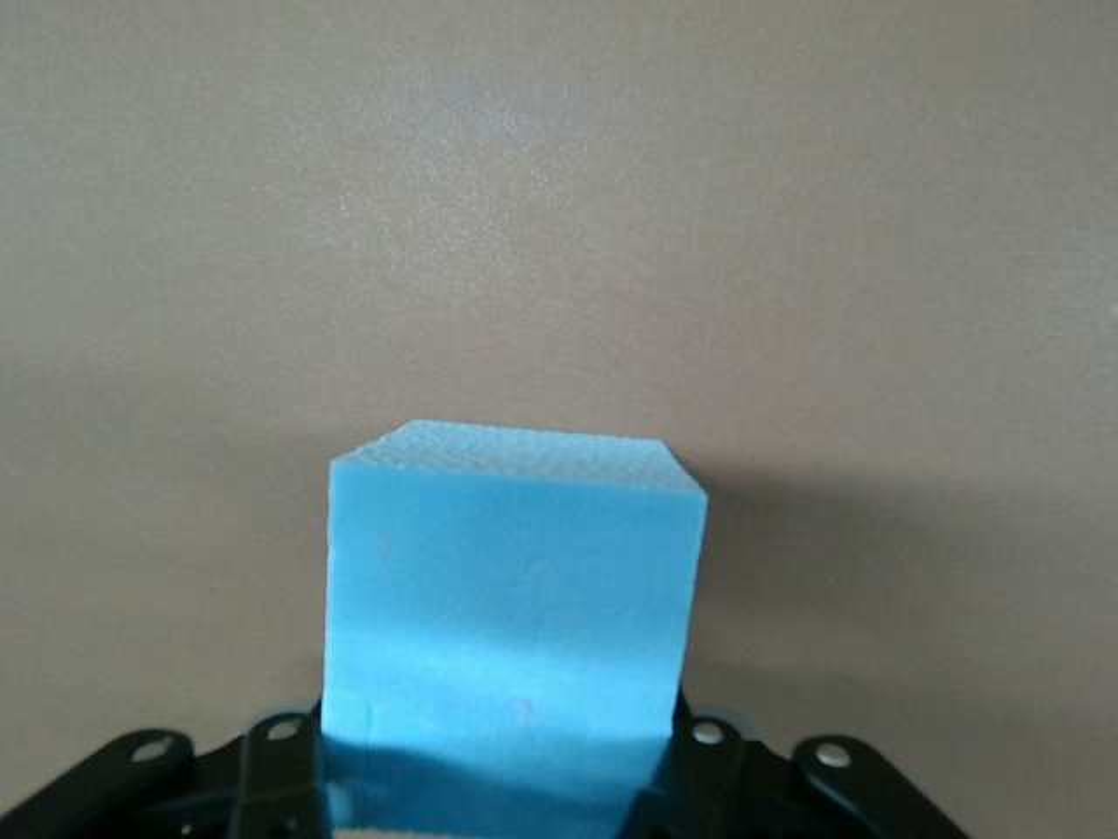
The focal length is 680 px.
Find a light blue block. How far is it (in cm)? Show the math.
Location: (510, 581)
Opposite edges: (327, 618), (684, 647)
Apparent size = sqrt((684 - 327)^2 + (647 - 618)^2) = 358 px
True size: about 5.7 cm
Depth = focal length * true size / apparent size = 680 * 5.7 / 358 = 10.8 cm
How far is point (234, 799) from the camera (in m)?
0.101
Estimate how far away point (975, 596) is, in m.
0.162
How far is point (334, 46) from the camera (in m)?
0.159
